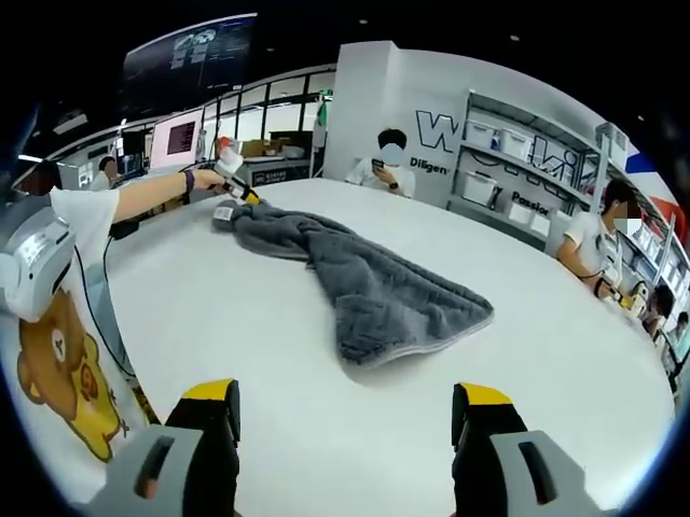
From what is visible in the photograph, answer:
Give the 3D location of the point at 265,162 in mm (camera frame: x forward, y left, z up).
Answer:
(2110, 869, 1224)

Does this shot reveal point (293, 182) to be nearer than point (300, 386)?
No

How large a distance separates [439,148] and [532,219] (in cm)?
133.7

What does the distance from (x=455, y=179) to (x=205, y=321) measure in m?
2.742

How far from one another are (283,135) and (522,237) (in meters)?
3.942

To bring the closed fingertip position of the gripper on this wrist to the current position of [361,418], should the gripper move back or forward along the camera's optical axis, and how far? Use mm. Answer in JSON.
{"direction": "forward", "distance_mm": 61}

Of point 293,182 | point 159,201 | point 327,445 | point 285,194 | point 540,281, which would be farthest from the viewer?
point 293,182

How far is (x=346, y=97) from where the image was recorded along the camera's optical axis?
7.195 feet

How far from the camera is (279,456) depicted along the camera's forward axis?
14.4 centimetres

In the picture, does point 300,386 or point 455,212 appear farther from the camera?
point 455,212

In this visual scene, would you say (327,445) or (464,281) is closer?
(327,445)

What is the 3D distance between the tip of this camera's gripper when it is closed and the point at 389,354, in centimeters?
9.0

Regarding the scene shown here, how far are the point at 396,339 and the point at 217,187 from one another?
2.043 ft

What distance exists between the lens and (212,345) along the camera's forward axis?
0.759 ft

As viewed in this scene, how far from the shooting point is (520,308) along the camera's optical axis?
377 mm

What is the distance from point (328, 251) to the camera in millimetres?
376

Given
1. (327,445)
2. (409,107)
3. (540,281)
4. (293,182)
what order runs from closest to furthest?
(327,445) → (540,281) → (293,182) → (409,107)

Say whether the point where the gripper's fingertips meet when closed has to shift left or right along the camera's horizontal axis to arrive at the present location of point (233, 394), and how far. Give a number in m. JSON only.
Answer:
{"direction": "left", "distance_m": 0.063}

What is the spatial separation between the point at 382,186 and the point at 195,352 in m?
1.616

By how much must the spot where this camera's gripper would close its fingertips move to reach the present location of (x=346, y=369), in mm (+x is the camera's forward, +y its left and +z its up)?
(110, 12, -49)

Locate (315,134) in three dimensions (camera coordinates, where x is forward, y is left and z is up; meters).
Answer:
(2.215, 0.360, 1.621)

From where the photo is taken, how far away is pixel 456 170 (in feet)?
7.253

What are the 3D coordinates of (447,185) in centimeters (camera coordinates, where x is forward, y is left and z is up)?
(236.5, -119.9, 107.5)

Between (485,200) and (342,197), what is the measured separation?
1.639 meters

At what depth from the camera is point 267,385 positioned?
0.205 m

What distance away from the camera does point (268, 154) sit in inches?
103.47

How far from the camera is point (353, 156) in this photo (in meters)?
2.530
